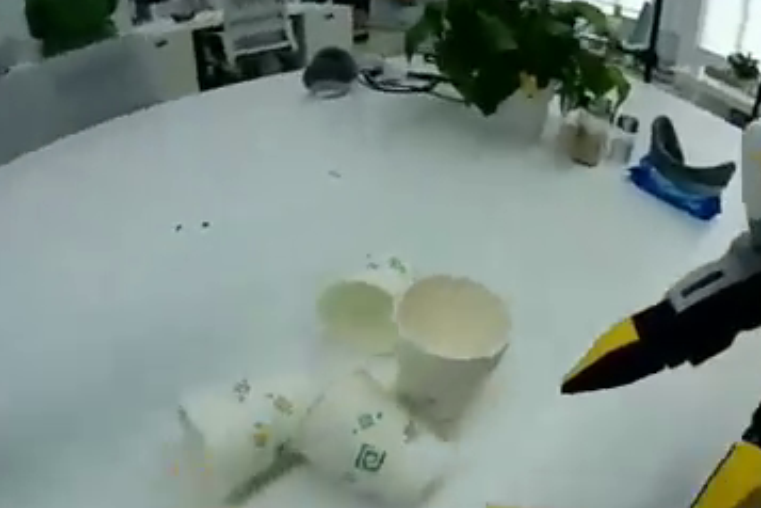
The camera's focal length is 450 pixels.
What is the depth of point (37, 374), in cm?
34.4
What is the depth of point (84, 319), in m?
0.40
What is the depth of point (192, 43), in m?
2.37
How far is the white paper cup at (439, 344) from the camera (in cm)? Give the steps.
True size: about 6.7 cm
Edges: (397, 316), (487, 376)
Size in the image = sqrt((487 - 397)^2 + (376 - 316)^2) = 108 px
Distance from the camera = focal length * true size / size in the image = 450 * 6.7 / 108 = 27.9 cm
